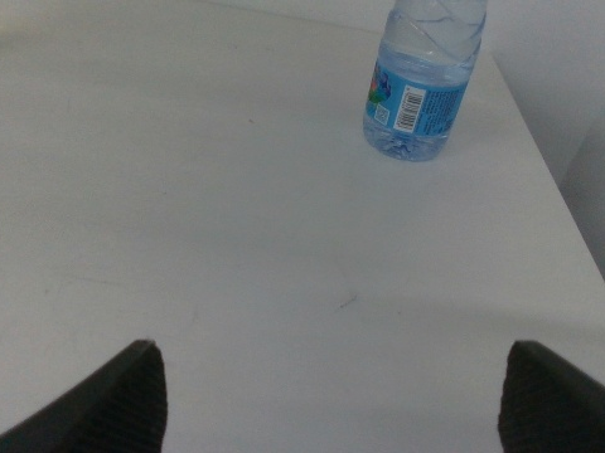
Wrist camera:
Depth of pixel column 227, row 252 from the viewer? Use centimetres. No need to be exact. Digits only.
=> 31
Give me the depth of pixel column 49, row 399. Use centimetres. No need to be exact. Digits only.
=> 23
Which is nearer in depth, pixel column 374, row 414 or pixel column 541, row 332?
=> pixel column 374, row 414
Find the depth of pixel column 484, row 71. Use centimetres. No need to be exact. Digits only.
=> 58
